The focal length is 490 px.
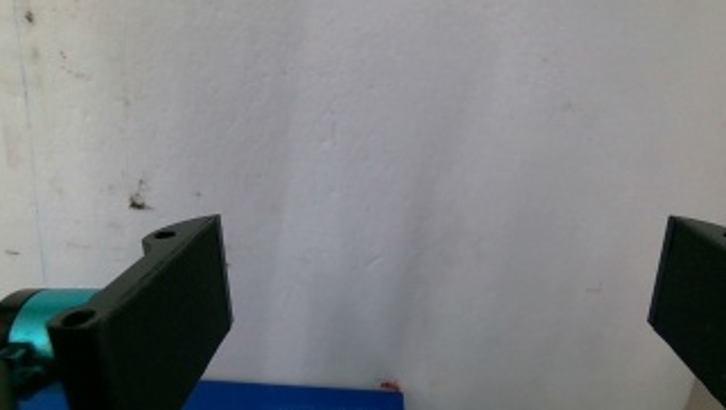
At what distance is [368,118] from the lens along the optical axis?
0.650 ft

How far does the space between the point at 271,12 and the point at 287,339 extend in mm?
137

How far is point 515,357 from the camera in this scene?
0.728 feet

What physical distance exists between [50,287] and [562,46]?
0.778 ft

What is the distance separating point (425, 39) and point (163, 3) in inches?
3.88

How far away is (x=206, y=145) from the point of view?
7.98 inches

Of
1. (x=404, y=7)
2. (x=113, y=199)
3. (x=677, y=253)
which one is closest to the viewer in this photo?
(x=677, y=253)

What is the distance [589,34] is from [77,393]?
0.20 metres

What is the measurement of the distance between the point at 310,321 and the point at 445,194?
3.25 inches

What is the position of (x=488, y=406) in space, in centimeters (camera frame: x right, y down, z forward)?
(6.1, 9.8, 22.9)

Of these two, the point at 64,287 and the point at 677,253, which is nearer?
the point at 677,253

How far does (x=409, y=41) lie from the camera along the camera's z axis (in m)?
0.19

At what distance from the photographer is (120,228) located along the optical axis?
8.36 inches

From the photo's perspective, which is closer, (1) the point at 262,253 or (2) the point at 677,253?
(2) the point at 677,253

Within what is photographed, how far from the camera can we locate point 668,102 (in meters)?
0.19

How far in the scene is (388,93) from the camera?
0.641 feet

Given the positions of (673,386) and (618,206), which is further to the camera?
(673,386)

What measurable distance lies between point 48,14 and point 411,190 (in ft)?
0.50

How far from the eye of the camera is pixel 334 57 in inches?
7.60

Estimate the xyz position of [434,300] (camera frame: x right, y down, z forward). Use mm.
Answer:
(32, 43, 216)

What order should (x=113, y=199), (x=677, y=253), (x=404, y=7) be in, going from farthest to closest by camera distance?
(x=113, y=199), (x=404, y=7), (x=677, y=253)

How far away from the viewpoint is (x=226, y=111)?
19.9 centimetres

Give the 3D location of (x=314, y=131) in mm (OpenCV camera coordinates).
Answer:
(-19, -29, 200)
